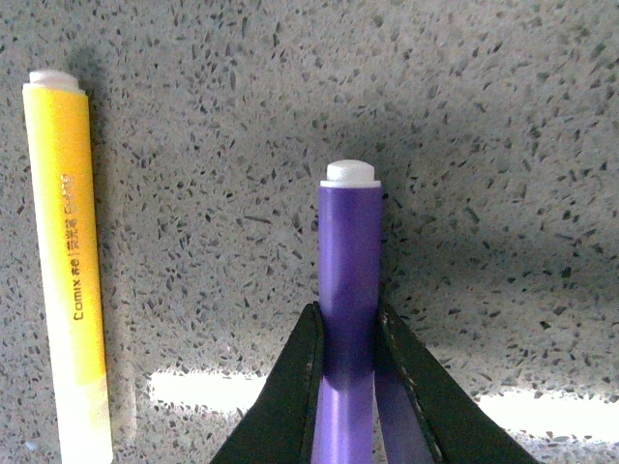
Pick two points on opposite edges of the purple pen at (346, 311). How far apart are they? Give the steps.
Actual span ~ 1.3 cm
Opposite edges: (321, 311), (376, 313)
Apparent span = sqrt((376 - 321)**2 + (313 - 311)**2) = 55 px
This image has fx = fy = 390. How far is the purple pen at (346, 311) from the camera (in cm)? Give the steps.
Depth = focal length * actual span / apparent span = 390 * 1.3 / 55 = 9.2 cm
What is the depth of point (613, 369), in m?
0.09
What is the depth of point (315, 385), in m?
0.07
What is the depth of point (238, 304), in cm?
11.5
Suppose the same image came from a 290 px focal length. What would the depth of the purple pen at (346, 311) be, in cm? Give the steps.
Depth = focal length * actual span / apparent span = 290 * 1.3 / 55 = 6.9 cm
